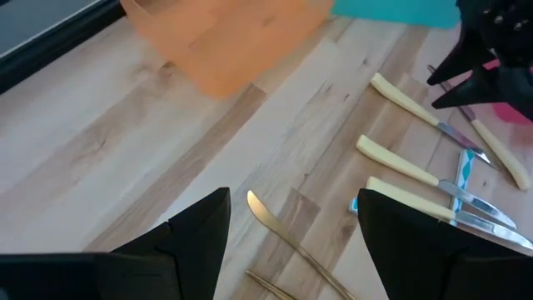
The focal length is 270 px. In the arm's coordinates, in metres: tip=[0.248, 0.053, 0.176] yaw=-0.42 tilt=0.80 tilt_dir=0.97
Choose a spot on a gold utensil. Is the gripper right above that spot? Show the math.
Gold utensil: pixel (263, 215)
Where the gripper would land: (247, 246)
Error right in the picture: about 0.016 m
Error up in the picture: about 0.032 m
Picture right, in the arm's axes = (cos(yaw), sin(yaw)) = (cos(-0.42), sin(-0.42)) = (0.913, -0.408)
Picture up, in the arm's axes = (-sin(yaw), cos(yaw)) = (0.408, 0.913)
Move = error right * picture right + error up * picture up = 0.016 * (0.913, -0.408) + 0.032 * (0.408, 0.913) = (0.028, 0.023) m
Goal = tip + move = (0.248, 0.053) + (0.028, 0.023) = (0.276, 0.076) m
Distance to move = sqrt(0.028^2 + 0.023^2) = 0.036 m
Lined up (within 0.02 m)? 0.036 >= 0.02, so no
